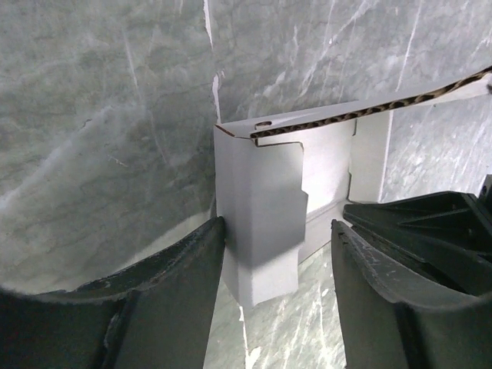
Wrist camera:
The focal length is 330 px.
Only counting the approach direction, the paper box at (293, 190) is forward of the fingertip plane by 0.4 in.
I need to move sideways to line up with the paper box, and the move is 0.3 in to the right.
